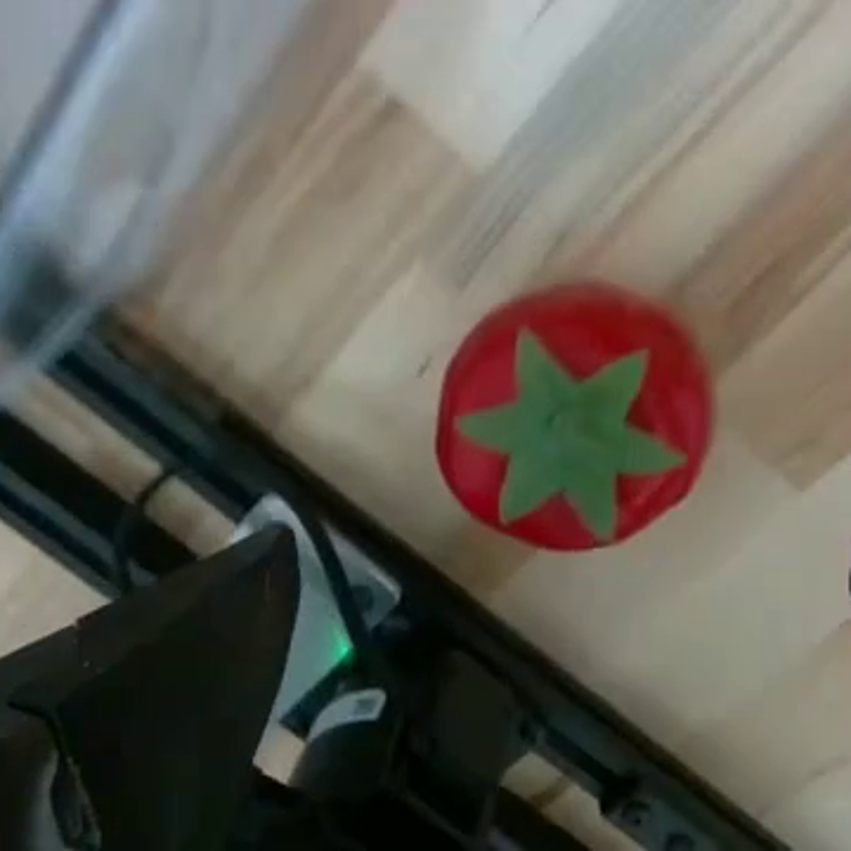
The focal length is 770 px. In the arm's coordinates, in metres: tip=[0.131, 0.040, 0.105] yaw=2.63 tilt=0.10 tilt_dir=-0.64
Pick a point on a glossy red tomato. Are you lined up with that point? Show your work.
Glossy red tomato: pixel (575, 419)
Spot straight below the gripper: (581, 432)
Offset right in the image ≈ -0.001 m
Offset up in the image ≈ 0.004 m
Image right, in the arm's axes = (cos(yaw), sin(yaw)) = (cos(2.63), sin(2.63)) = (-0.872, 0.490)
Image up, in the arm's axes = (-sin(yaw), cos(yaw)) = (-0.490, -0.872)
Move = offset right × image right + offset up × image up = -0.001 × (-0.872, 0.490) + 0.004 × (-0.490, -0.872) = (-0.001, -0.004) m
New position = tip + move = (0.131, 0.040) + (-0.001, -0.004) = (0.130, 0.036) m
Distance to move = √((-0.001)² + (-0.004)²) = 0.004 m
Lined up (within 0.02 m)? 0.004 < 0.02, so yes
